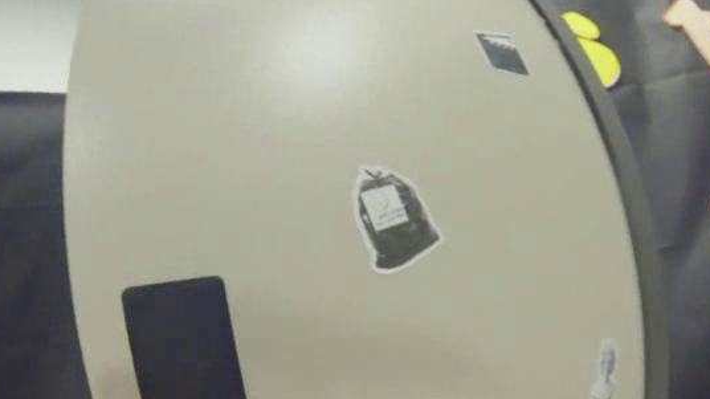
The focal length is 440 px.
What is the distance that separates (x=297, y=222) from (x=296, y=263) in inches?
0.69

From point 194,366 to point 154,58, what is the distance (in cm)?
13.5

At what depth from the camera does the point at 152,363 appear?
97 millimetres

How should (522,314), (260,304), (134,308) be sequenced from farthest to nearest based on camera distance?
1. (522,314)
2. (260,304)
3. (134,308)

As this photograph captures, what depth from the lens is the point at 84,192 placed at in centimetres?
12.3

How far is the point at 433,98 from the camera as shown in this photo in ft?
0.707

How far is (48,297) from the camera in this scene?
2.070 feet

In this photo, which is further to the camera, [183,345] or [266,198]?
[266,198]

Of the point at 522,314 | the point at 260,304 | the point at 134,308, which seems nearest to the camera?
the point at 134,308

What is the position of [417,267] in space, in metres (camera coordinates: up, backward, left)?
(-0.031, -0.175, -0.027)

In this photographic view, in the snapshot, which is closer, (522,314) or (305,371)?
(305,371)

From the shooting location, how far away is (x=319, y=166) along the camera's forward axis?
168mm

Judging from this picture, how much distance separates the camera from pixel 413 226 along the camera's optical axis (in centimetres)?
18.1

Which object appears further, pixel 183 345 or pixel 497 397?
pixel 497 397

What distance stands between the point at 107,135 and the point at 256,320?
0.093 meters

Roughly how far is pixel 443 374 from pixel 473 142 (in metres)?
0.132

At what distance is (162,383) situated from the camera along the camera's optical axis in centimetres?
9.6

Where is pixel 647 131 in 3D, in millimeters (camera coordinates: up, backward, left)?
(194, -702, -582)

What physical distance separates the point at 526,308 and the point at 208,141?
0.175 metres

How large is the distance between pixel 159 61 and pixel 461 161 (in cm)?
14.7

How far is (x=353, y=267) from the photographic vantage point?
161mm

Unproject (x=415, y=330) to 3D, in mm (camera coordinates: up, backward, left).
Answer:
(-60, -165, -26)

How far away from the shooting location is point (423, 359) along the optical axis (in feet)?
0.533
